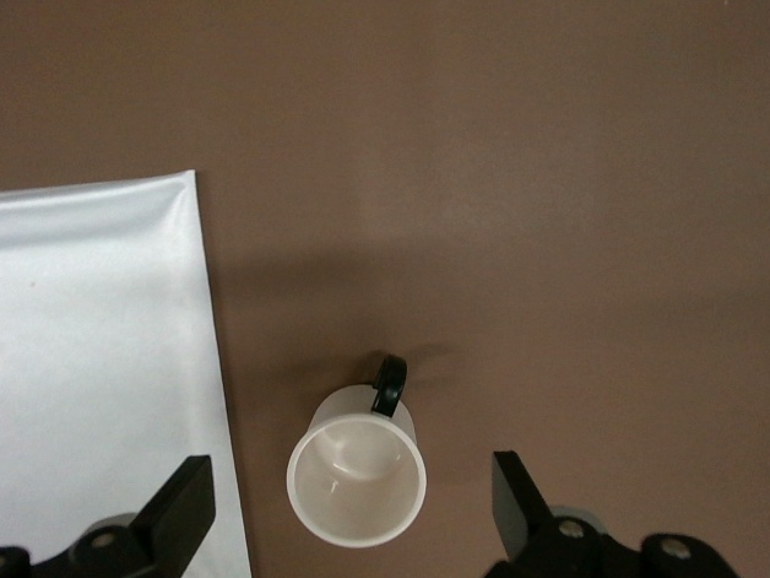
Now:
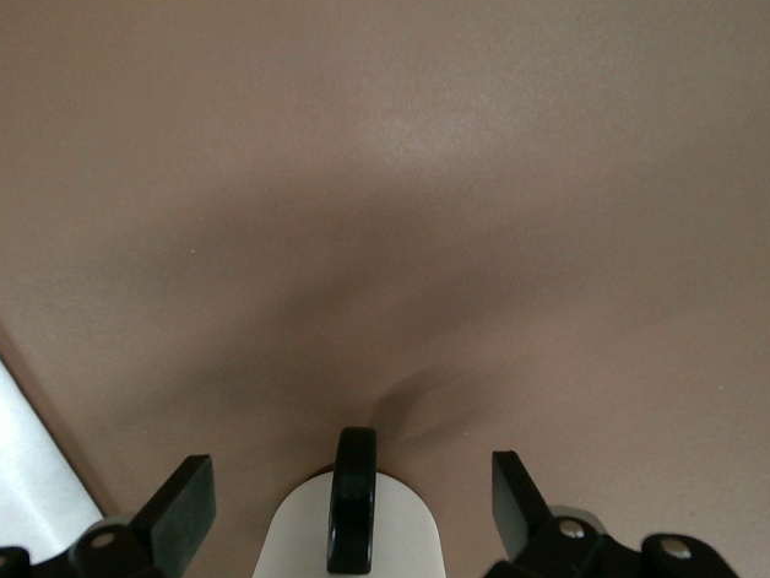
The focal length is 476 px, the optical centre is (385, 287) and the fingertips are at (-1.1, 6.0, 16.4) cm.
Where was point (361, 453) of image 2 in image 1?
[395, 376]
